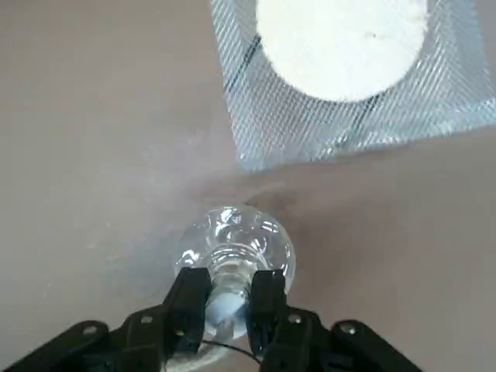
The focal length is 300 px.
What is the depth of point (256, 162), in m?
0.149
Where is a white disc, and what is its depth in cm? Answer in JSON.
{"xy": [342, 43], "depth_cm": 14.6}
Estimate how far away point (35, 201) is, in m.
0.278
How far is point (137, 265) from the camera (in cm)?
28.2
